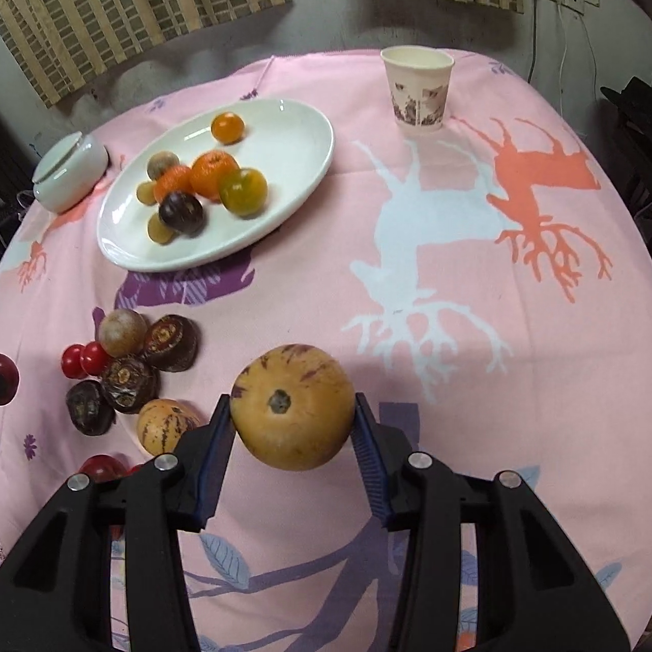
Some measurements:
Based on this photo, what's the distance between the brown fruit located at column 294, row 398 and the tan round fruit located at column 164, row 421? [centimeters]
10.3 cm.

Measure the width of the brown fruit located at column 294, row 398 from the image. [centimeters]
4.3 cm.

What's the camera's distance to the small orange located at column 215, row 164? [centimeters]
24.0 cm.

